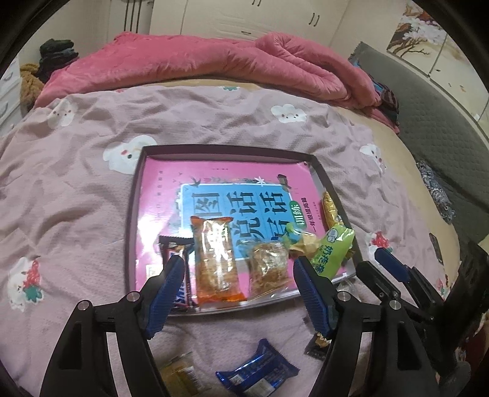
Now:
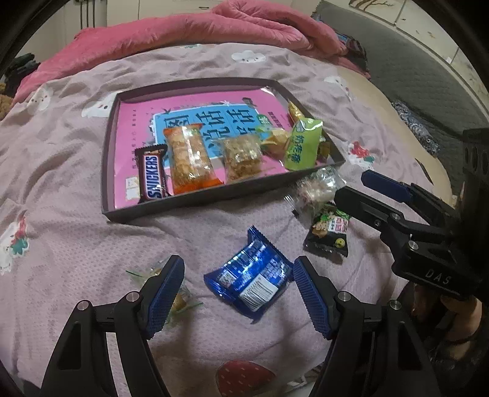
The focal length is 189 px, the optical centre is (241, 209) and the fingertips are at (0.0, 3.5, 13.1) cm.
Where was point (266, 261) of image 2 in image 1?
[270, 369]
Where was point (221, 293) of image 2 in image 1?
[229, 387]
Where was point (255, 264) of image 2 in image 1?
[261, 370]
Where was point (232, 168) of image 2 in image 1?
[258, 282]
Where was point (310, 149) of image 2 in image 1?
[335, 261]
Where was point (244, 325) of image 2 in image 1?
out of view
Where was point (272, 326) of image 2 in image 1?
out of view
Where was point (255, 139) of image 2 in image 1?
[284, 247]
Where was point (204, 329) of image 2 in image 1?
out of view
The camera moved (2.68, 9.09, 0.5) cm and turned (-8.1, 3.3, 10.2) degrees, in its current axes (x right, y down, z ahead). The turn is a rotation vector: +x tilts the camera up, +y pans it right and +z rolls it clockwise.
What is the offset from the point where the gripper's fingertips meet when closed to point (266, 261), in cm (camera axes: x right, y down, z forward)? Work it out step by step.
In image 1: (270, 369)
Lens distortion: too large to triangulate
Depth ~ 16.1 cm
Right of the camera ~ 2.2 cm
Down from the camera ~ 4.6 cm
Offset = (right, down, depth) - fingertips = (2.2, 4.6, 16.1) - (0.0, 3.5, 13.1) = (2.2, 1.1, 3.0) cm
Between the fingers? no
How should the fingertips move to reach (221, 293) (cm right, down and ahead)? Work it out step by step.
In image 1: (229, 387)
Lens distortion: too large to triangulate
Depth ~ 14.8 cm
Right of the camera ~ -1.6 cm
Down from the camera ~ 7.1 cm
Offset = (right, down, depth) - fingertips = (-1.6, 7.1, 14.8) - (0.0, 3.5, 13.1) = (-1.6, 3.6, 1.7) cm
Between the fingers? no
